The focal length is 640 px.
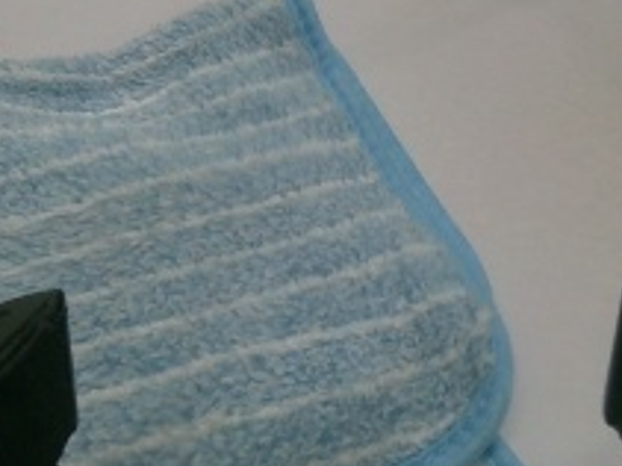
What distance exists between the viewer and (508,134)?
8.94 inches

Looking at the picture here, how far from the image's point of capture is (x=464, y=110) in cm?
23.3

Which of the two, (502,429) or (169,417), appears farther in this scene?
(502,429)

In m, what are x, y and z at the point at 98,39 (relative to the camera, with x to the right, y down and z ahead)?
(-0.078, -0.070, 0.234)

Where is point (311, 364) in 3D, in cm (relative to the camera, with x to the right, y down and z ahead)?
(0.0, 2.9, 13.9)

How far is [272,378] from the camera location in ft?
0.44

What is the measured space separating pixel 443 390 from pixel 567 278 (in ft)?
0.21

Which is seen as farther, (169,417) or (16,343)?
(169,417)

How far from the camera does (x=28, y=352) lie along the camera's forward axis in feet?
0.25

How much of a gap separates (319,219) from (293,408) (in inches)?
2.08

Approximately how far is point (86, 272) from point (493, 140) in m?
0.14

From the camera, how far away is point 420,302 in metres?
0.15

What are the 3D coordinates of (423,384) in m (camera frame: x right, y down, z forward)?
(0.025, 0.034, 0.142)

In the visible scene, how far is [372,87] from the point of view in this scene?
0.23 m

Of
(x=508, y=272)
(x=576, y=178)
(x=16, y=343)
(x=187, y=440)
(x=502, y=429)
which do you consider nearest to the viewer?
(x=16, y=343)

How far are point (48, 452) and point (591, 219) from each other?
17.5cm

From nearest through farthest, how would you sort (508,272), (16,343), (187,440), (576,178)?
(16,343) → (187,440) → (508,272) → (576,178)

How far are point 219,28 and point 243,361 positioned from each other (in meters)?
0.11

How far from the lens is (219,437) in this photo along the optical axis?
125 mm

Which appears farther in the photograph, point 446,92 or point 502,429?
point 446,92

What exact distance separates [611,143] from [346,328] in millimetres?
139

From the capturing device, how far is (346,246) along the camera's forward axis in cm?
16.1

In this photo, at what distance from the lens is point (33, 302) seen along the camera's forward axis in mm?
87
